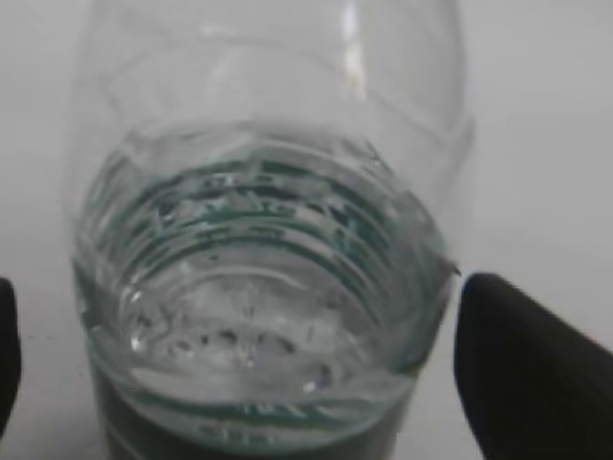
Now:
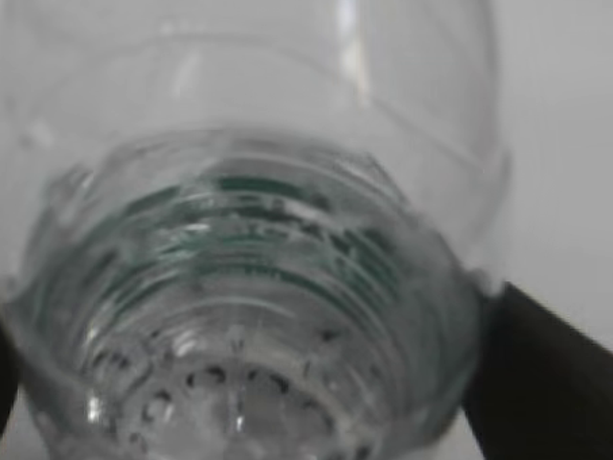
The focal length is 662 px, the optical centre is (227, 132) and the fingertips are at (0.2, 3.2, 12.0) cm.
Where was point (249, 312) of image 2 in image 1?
[259, 283]
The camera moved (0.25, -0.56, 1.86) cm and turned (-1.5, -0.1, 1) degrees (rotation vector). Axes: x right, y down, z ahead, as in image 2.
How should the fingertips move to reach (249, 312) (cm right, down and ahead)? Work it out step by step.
Same point in image 1: (259, 283)
Lens distortion: small
Corrected for the turn = (259, 283) rotated by (1.5, 0.1, -1) degrees = (262, 264)
Shift in y = 264 − 312 = -48 px
Pixels from centre = 264 − 132 = 132 px
Depth = (focal length × move down − pixels from centre × move ahead) ÷ shift = (662 × (-0.56) − 132 × 1.86) ÷ (-48) = (-370.72 − 245.52) ÷ (-48) = -616.24 ÷ (-48) = 12.8 cm
Right of the camera = (x − centre x) × depth ÷ focal length = (249 − 227) × 12.8 ÷ 662 = 0.4 cm
Down from the camera = (y − centre y) × depth ÷ focal length = (312 − 132) × 12.8 ÷ 662 = 3.5 cm
From the fingertips = (right, down, depth) − fingertips = (0.4, 3.5, 12.8) − (0.2, 3.2, 12.0) = (0.2, 0.3, 0.8) cm
Would the fingertips close on that exact spot? maybe
